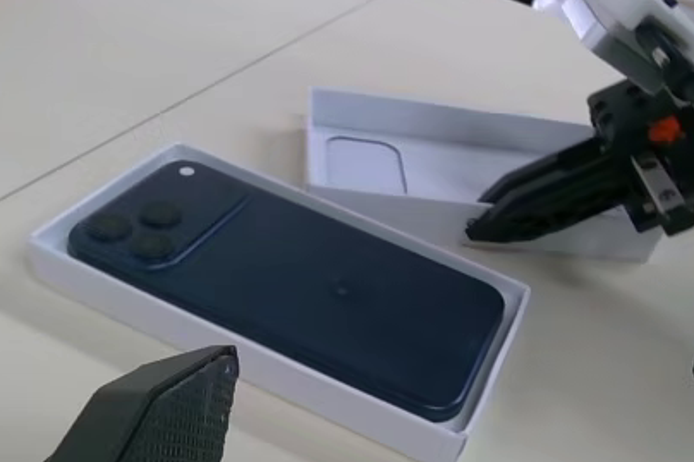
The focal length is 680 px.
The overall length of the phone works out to 15 cm.
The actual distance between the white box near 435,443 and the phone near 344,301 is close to 6 cm.
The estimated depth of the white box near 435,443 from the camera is 22 cm.
